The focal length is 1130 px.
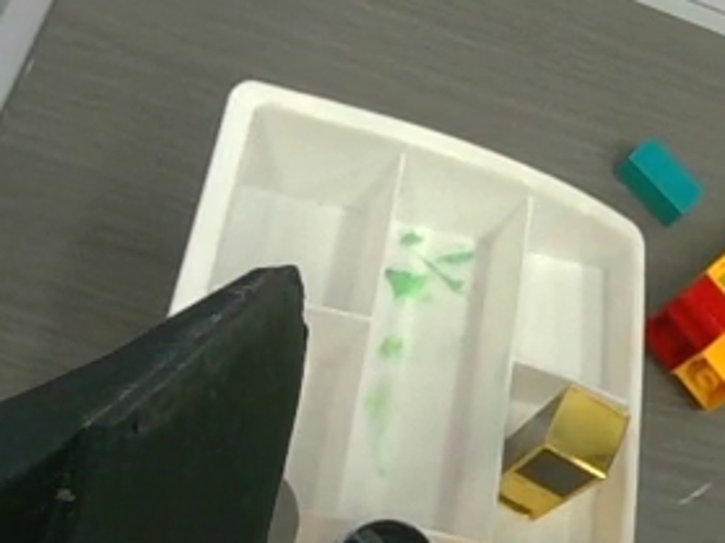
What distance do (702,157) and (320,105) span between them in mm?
422

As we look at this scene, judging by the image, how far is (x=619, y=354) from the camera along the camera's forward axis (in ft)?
1.408

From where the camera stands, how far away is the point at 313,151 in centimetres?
40.4

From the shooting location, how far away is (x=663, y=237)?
2.306 feet

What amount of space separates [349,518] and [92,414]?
1.017 feet

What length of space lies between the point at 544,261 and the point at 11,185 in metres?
0.317

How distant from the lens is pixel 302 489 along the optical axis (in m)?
0.399

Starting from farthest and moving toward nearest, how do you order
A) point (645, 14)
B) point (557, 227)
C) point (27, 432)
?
point (645, 14), point (557, 227), point (27, 432)

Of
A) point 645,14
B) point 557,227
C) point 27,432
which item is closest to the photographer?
point 27,432

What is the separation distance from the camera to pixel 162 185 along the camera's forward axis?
652 mm

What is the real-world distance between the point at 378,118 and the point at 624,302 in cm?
12.4

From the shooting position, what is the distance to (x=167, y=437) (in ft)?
0.346

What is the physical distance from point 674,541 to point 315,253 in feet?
1.074

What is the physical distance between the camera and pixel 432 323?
1.419 feet

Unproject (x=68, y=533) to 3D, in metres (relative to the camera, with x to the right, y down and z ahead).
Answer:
(-0.020, 0.018, 0.088)

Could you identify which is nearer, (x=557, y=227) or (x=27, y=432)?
(x=27, y=432)

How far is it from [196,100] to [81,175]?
77 millimetres

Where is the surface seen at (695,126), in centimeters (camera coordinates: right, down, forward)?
(22.7, -9.9, 73.8)

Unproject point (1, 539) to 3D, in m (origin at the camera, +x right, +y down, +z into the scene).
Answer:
(-0.022, 0.017, 0.079)

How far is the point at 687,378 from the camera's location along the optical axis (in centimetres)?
64.9

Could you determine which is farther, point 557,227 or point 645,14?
point 645,14

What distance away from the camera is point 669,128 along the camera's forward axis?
0.734m
